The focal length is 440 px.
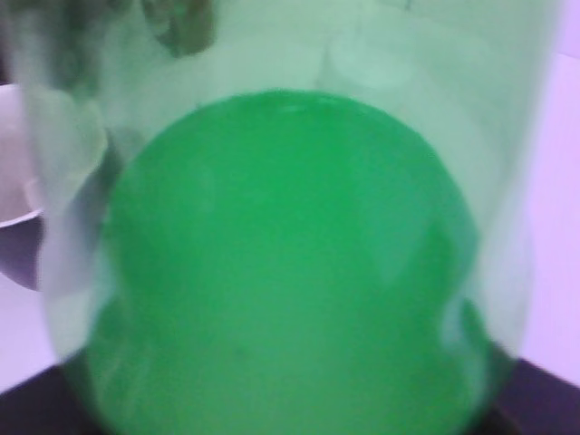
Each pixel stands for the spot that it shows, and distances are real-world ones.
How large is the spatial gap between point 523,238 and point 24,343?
0.25m

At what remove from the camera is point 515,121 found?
27.5 cm

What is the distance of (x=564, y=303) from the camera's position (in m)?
0.22

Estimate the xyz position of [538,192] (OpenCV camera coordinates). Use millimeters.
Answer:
(138, -5, 251)

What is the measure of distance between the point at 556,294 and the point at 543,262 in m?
0.02

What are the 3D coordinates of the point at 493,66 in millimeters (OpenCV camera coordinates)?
(131, -87, 291)

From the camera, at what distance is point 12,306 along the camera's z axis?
0.21 m

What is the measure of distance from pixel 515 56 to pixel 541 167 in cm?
8.3

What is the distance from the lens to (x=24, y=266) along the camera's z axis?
0.20 metres

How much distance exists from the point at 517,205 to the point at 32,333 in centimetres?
25.5

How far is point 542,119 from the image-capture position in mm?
273

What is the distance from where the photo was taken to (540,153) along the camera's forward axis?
10.33 inches

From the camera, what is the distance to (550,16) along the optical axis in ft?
1.00

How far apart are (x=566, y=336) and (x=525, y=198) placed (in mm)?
75

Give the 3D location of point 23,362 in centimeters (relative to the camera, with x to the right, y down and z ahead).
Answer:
(-12.1, 7.2, 20.1)

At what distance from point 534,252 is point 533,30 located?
0.16 m

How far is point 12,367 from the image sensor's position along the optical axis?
19.9 centimetres

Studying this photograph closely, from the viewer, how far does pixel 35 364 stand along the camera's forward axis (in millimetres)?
201
